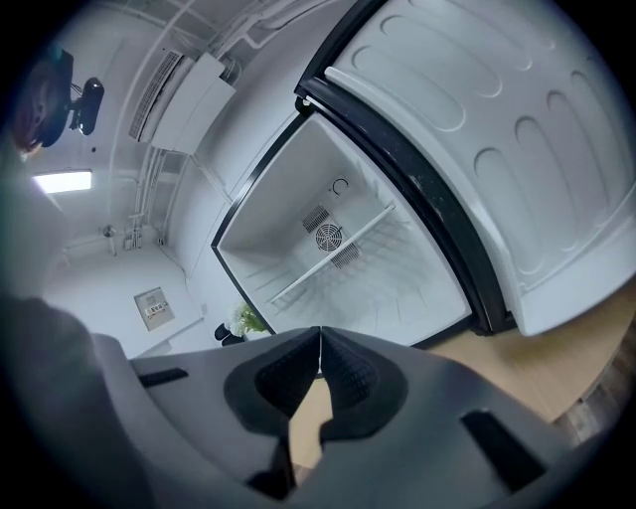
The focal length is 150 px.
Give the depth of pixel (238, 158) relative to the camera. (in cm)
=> 121.9 centimeters
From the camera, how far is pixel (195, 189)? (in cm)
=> 150.5 centimeters
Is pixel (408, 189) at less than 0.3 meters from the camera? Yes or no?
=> Yes
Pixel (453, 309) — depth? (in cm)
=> 19.8 centimeters
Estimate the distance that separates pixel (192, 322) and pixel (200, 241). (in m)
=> 1.289 meters
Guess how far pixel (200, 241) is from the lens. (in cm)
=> 163.8 centimeters
